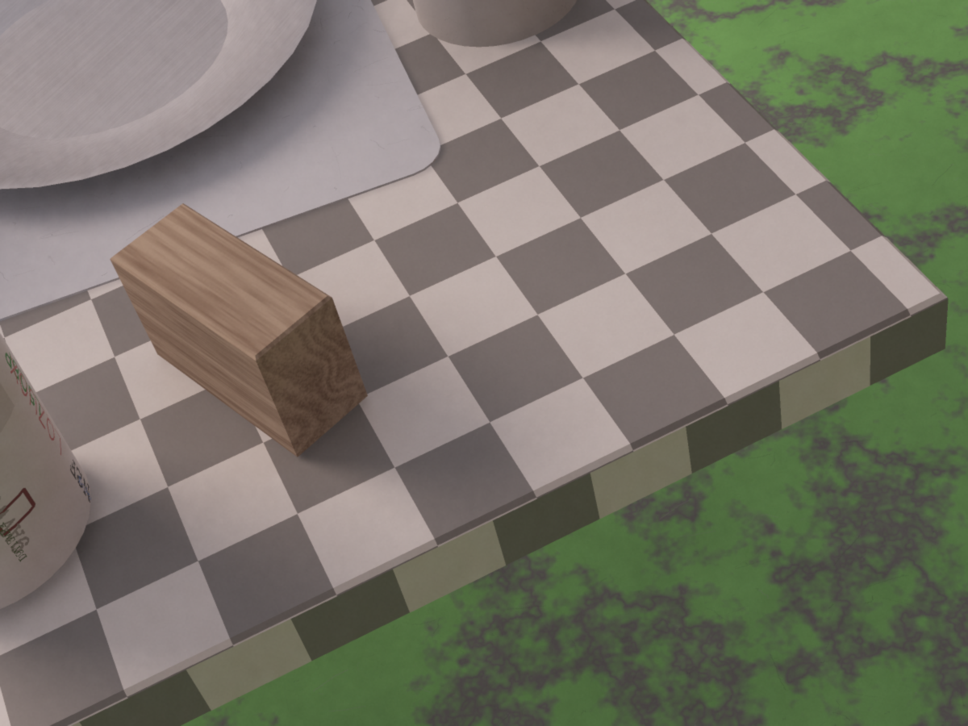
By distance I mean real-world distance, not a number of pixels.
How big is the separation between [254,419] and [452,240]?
10.4 cm

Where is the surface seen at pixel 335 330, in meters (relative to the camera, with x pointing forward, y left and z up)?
(0.499, 0.048, 0.010)

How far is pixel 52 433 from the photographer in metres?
0.487

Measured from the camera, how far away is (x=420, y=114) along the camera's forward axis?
621mm

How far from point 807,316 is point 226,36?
0.976ft

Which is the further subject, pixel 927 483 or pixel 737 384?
pixel 927 483

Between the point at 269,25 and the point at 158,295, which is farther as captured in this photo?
the point at 269,25

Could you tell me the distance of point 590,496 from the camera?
1.639 ft

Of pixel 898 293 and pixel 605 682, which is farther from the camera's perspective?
pixel 605 682

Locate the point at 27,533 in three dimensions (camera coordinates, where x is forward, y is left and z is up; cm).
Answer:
(47.7, 14.0, -5.2)

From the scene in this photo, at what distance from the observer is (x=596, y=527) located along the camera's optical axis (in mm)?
1282

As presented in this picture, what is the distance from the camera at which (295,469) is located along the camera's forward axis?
0.511 metres

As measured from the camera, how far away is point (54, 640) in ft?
1.584

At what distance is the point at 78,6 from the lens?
0.711 metres

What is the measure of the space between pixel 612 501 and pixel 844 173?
42.05 inches

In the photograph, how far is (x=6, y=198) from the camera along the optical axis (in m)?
0.633

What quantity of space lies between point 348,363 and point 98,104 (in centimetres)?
21.8

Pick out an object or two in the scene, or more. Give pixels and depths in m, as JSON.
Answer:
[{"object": "block", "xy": [242, 327], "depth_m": 0.487}]
